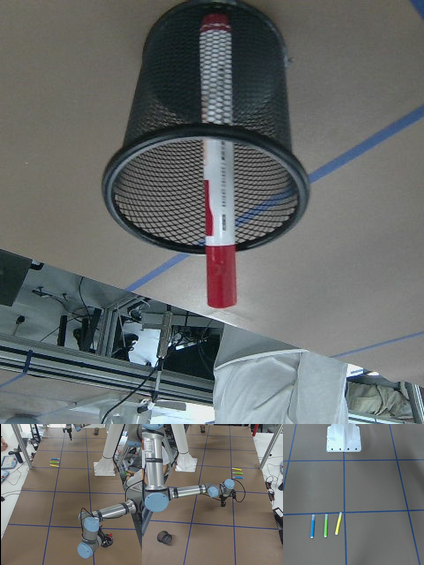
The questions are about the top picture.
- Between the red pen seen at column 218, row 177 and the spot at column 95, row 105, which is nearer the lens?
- the red pen seen at column 218, row 177
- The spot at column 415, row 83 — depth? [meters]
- 0.253 m
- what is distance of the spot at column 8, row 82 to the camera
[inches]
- 10.7 in
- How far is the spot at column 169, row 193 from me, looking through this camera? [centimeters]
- 23.7 cm
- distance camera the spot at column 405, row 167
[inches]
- 12.5 in
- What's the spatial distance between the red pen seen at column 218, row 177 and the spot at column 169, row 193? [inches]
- 1.7 in
